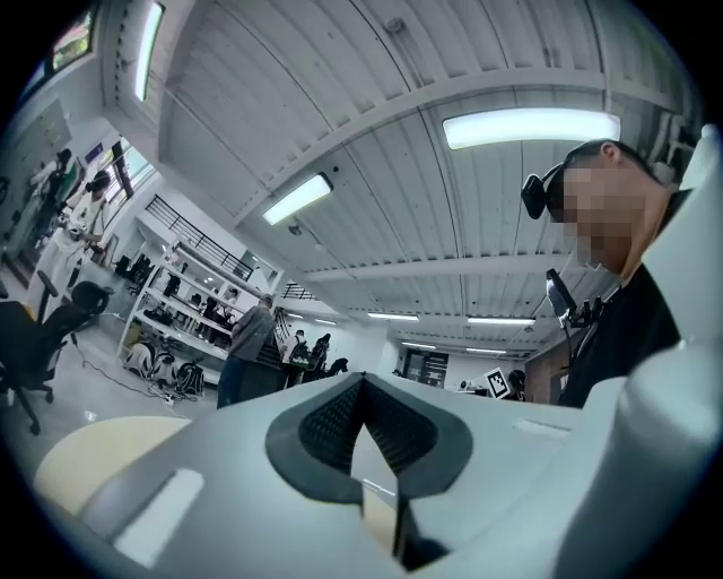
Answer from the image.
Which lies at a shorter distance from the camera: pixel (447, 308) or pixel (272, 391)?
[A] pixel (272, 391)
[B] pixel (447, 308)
[A]
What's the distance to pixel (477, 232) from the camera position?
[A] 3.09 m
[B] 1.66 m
[B]
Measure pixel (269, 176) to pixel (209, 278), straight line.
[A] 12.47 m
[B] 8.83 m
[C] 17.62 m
[B]
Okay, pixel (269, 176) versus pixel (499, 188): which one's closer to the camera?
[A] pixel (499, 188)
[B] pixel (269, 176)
[A]
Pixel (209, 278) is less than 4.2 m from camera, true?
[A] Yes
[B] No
[B]
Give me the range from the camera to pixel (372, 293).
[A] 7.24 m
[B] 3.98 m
[B]
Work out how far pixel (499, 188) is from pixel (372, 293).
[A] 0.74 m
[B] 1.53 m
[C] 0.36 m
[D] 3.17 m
[D]
